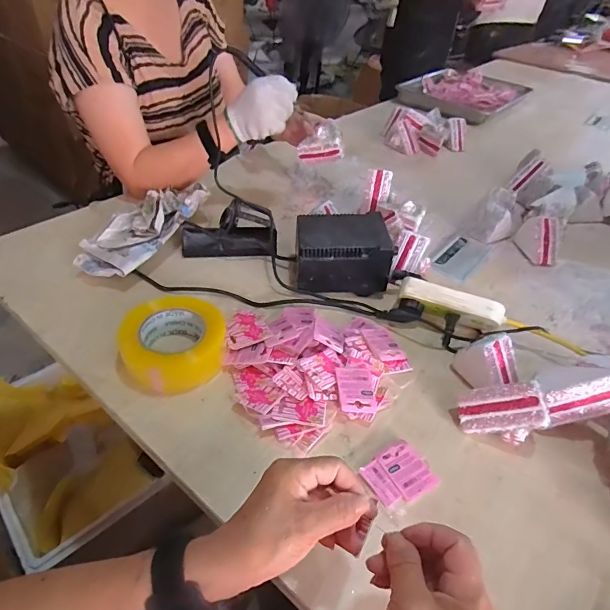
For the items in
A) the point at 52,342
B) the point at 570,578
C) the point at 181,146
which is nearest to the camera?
the point at 570,578

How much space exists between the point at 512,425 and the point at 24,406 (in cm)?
112.4

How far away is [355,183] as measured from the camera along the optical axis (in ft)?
3.43

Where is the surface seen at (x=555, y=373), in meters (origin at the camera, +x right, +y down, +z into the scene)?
(0.307, 0.087, 0.514)

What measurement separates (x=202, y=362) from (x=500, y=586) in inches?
15.30

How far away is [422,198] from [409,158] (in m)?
0.26

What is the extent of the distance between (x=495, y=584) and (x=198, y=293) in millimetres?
513

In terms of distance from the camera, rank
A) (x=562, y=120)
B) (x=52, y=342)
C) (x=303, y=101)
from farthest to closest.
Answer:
(x=303, y=101)
(x=562, y=120)
(x=52, y=342)

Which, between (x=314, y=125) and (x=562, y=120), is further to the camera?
(x=562, y=120)

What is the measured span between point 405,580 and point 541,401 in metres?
0.28

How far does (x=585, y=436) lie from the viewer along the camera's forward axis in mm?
507

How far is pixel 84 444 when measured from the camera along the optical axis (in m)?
0.97

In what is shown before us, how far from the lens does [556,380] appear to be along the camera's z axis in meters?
0.51

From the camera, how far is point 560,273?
31.43 inches

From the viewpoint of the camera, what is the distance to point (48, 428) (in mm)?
1042

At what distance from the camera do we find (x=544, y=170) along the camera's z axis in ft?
3.42

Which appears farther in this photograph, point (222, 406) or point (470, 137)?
point (470, 137)

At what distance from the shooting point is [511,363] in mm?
531

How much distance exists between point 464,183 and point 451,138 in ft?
0.79

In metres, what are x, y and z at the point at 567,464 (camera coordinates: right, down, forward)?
(0.305, 0.187, 0.478)

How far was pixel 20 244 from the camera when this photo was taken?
68.7 centimetres

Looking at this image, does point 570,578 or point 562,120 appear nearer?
point 570,578

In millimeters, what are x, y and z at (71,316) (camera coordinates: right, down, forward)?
(-345, 18, 585)
